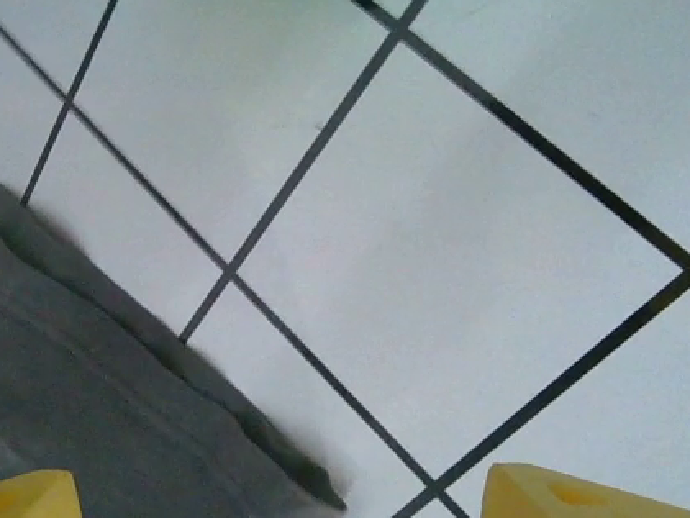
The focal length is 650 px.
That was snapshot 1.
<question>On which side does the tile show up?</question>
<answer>Right</answer>
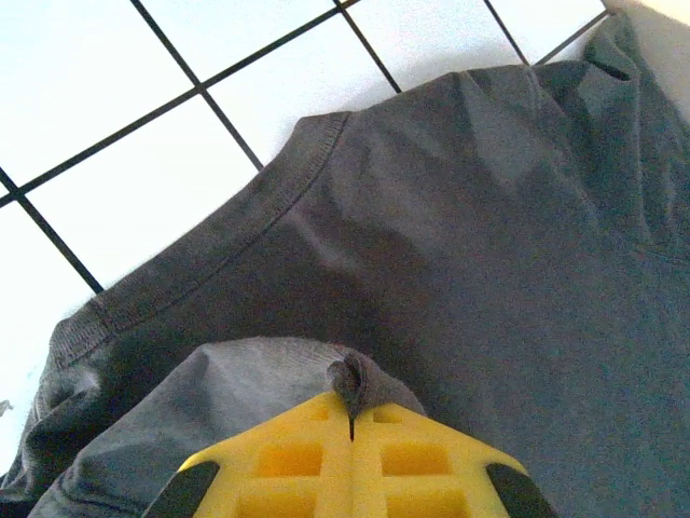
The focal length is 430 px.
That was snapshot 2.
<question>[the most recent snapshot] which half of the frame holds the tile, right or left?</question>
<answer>Left</answer>
